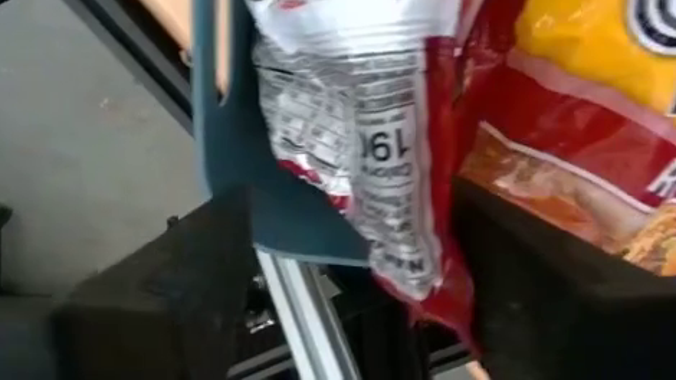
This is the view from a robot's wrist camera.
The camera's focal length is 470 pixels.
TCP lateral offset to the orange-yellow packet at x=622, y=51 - 0.042m to the right
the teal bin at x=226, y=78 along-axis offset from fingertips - 0.033m
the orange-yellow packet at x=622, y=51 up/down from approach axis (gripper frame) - 0.039m up
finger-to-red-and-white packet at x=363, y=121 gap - 0.037m
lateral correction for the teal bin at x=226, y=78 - left
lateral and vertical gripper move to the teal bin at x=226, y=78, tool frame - 0.033m to the left; 0.021m up
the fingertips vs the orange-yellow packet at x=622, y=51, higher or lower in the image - lower
